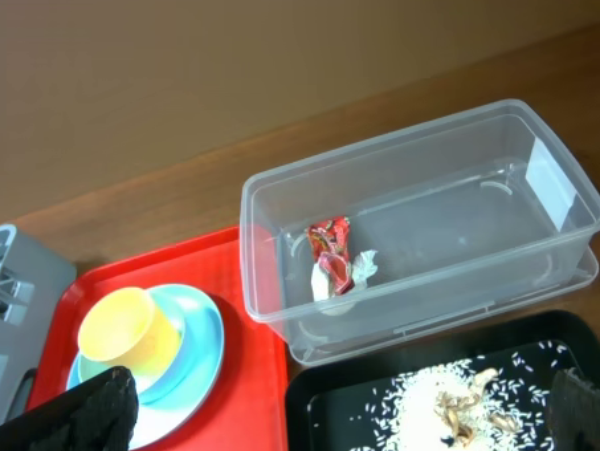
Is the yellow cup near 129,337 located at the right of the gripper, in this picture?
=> No.
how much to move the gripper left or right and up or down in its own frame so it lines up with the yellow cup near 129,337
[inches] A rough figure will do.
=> Left: 8 in / down: 7 in.
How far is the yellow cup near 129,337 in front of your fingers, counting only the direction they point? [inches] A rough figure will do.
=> 10 in.
